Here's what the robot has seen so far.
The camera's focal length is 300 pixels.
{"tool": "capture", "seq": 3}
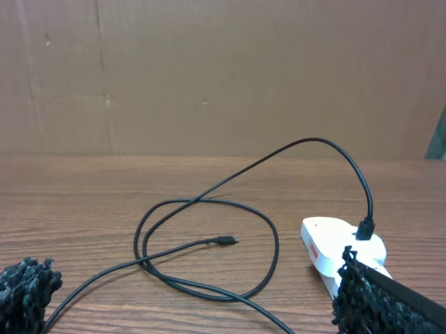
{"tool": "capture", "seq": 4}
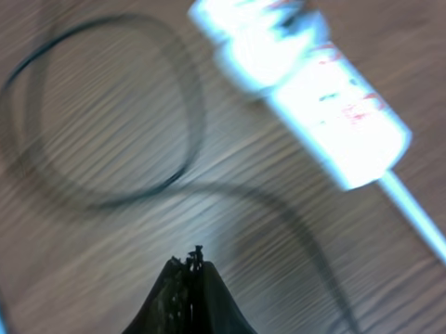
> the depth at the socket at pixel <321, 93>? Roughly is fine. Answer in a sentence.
From the viewpoint of this photo, the socket at pixel <321, 93> is 25 cm away.
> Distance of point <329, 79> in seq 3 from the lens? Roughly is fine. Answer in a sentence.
Point <329, 79> in seq 3 lies at roughly 59 cm from the camera.
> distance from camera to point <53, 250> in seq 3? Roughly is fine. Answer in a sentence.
Seen from the camera, point <53, 250> in seq 3 lies at a depth of 35 cm.
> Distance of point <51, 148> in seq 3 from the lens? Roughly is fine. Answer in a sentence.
The distance from the camera to point <51, 148> in seq 3 is 61 cm.
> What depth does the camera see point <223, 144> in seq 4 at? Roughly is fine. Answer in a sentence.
The distance from the camera to point <223, 144> in seq 4 is 27 cm.
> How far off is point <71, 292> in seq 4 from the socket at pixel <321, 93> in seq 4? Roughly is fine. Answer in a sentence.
In the real scene, the socket at pixel <321, 93> in seq 4 and point <71, 292> in seq 4 are separated by 28 cm, point to point.
